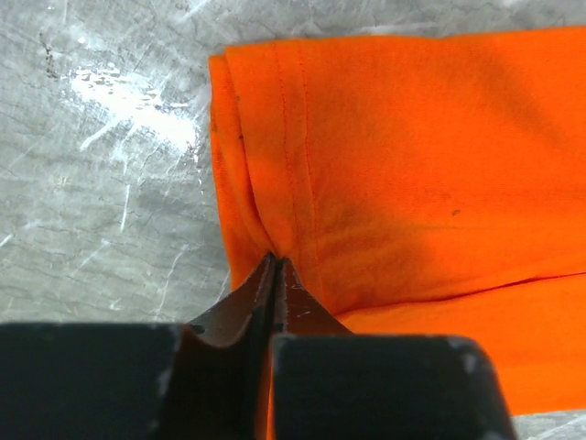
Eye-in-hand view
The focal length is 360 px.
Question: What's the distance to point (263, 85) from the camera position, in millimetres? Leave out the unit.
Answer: 117

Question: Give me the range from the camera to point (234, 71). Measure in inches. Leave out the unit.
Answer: 5

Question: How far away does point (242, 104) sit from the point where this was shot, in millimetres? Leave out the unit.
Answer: 119

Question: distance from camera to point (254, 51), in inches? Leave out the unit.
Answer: 4

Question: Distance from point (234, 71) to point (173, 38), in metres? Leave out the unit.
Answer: 0.02

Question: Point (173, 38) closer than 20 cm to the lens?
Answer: Yep.

